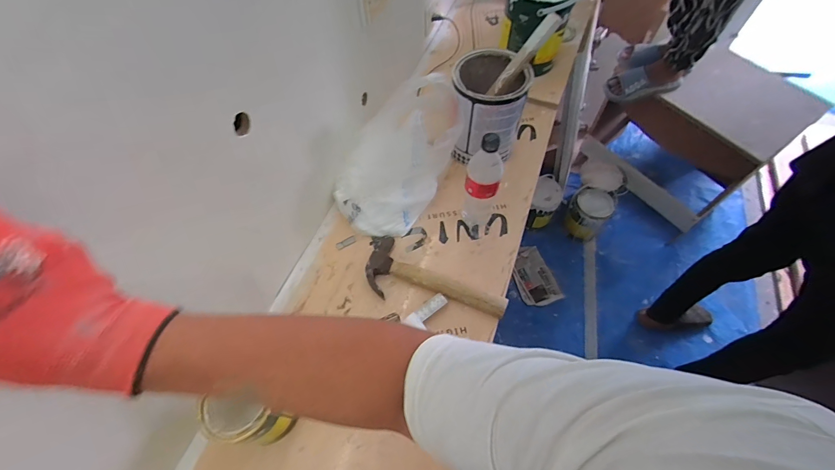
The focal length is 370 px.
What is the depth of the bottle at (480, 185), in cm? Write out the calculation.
Endpoints: (499, 136), (469, 234)
Real size ≈ 19.6 cm
Apparent size = √((499 - 469)² + (234 - 136)²) = 102 px
Depth = focal length × real size / apparent size = 370 × 19.6 / 102 = 71.1 cm
